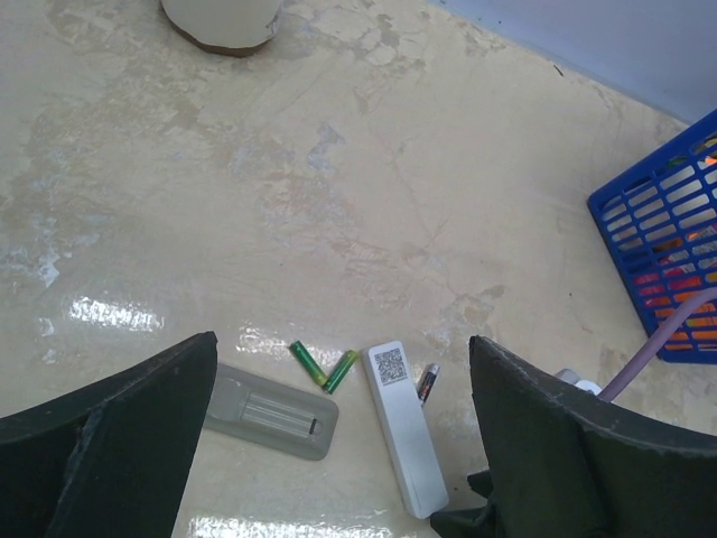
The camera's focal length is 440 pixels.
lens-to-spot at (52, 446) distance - 0.069m
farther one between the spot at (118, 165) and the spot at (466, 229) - The spot at (466, 229)
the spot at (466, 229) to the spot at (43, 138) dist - 0.406m
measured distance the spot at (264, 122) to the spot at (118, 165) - 0.140m
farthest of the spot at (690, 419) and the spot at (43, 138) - The spot at (690, 419)
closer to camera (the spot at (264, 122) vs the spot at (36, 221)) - The spot at (36, 221)
